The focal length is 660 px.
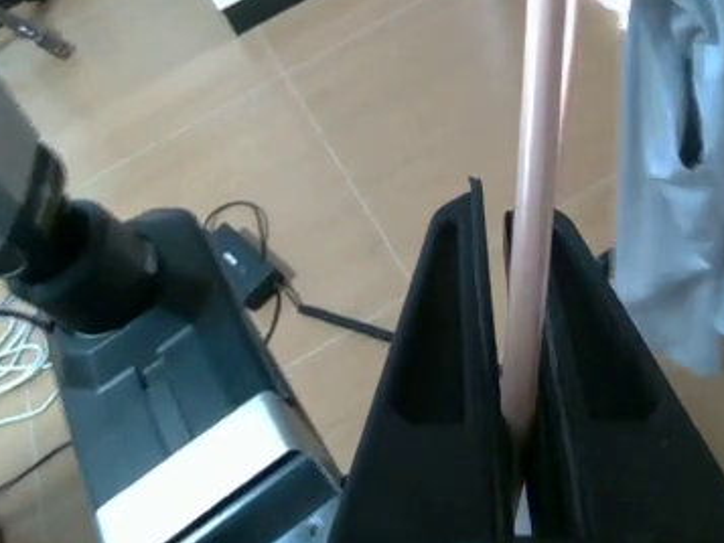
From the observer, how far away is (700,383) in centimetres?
95.9

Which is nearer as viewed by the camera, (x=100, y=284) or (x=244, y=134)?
(x=100, y=284)

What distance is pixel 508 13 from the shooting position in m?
1.588

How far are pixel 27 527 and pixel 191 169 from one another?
0.890 m

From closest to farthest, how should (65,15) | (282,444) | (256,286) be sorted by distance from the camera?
(282,444) → (256,286) → (65,15)

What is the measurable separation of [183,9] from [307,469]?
209.6cm

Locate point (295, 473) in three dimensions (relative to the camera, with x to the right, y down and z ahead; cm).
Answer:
(-4.1, 12.8, 43.7)

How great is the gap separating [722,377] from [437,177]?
722 mm

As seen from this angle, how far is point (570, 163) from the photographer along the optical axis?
50.86 inches

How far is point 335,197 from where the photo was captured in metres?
1.537

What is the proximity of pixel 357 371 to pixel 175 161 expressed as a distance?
34.67 inches

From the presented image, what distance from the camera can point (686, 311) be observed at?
0.764m

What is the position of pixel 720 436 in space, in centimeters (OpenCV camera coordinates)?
(52.3, 24.3, 91.5)

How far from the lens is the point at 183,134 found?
1881 mm

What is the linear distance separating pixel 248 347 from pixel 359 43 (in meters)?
1.440

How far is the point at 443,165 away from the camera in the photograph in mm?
1449

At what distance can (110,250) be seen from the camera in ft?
1.617

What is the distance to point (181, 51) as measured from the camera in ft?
6.867

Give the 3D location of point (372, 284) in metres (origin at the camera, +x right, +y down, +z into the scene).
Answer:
(0.026, 0.027, 1.375)

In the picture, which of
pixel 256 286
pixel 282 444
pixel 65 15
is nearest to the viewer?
pixel 282 444

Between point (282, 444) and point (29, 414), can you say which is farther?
point (29, 414)

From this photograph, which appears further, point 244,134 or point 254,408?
point 244,134

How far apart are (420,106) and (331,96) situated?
0.882 ft
